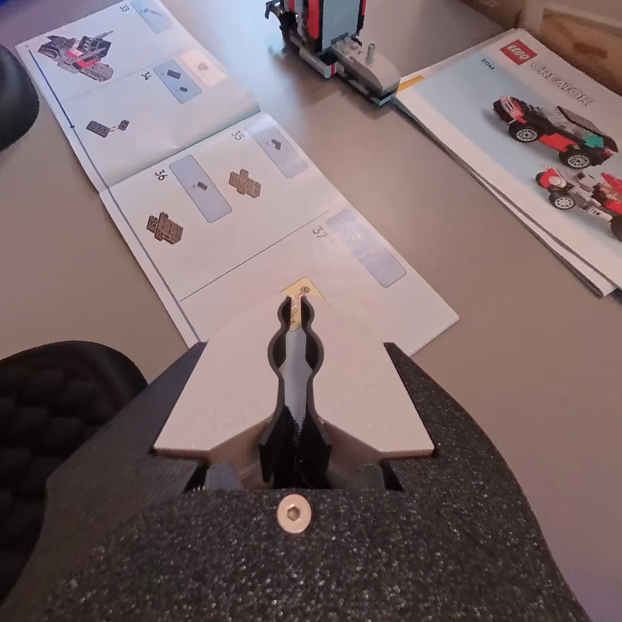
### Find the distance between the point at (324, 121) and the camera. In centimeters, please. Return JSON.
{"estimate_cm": 20.8}

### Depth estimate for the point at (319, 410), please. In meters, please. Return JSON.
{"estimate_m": 0.073}

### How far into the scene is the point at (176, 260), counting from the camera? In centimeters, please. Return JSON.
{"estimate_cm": 16.7}

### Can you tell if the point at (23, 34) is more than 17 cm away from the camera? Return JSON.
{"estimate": true}

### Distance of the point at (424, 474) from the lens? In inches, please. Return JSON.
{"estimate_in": 2.4}

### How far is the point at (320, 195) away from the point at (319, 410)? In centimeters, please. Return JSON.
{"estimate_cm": 15.0}

